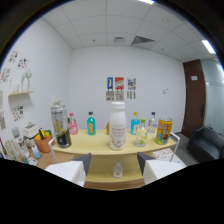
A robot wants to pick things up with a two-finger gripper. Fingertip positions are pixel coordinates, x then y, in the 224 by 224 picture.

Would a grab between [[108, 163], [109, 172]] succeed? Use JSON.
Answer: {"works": false, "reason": "misses"}

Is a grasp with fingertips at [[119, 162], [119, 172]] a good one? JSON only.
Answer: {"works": true}

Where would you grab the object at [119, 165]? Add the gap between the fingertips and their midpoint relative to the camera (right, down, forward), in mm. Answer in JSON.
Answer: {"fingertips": [[112, 167], [123, 168]], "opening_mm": 46, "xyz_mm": [24, 219, 294]}

